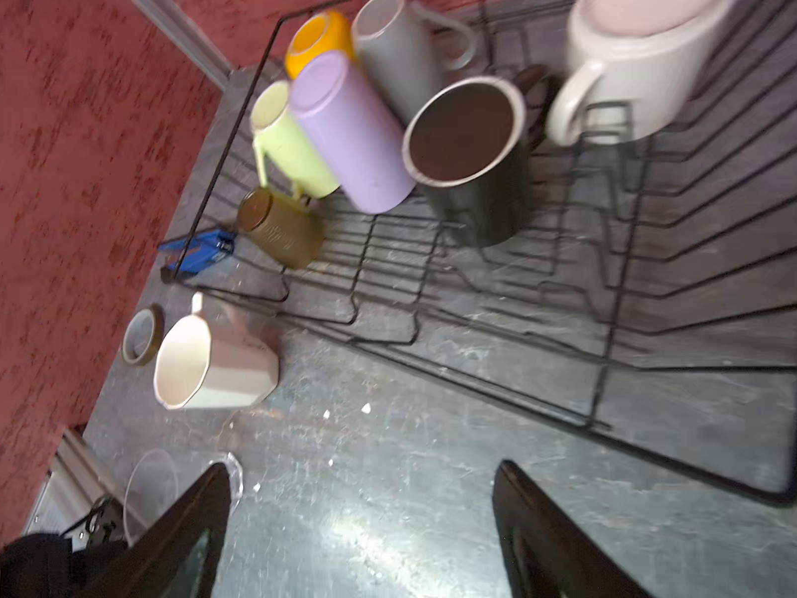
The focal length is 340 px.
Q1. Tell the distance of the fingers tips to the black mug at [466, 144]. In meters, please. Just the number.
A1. 0.206

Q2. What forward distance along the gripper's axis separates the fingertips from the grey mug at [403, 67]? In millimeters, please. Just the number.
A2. 305

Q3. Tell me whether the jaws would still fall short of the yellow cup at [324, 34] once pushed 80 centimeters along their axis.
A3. nope

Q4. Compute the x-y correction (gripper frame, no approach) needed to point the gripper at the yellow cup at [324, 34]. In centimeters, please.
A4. left by 2.8; up by 15.2

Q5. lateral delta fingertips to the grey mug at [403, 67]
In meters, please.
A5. right by 0.048

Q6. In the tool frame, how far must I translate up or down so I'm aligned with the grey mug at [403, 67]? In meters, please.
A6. up by 0.121

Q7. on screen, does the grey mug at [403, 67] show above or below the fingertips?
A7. above

